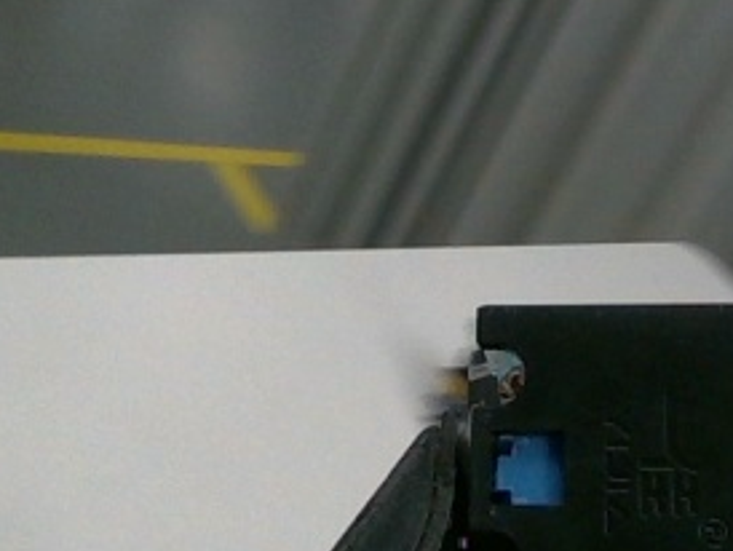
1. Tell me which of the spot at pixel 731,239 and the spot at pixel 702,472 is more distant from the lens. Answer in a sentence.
I'd go with the spot at pixel 731,239.
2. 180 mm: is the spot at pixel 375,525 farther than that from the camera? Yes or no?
no
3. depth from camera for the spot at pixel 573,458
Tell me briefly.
Approximately 88 mm.
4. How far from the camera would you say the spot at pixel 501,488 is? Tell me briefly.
About 90 mm from the camera.
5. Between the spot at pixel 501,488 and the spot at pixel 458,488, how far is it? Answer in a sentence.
They're about 4 mm apart.
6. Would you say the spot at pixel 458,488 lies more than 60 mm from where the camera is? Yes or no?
yes
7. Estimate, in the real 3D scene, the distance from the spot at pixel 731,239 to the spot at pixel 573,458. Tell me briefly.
Straight line: 1000 mm.
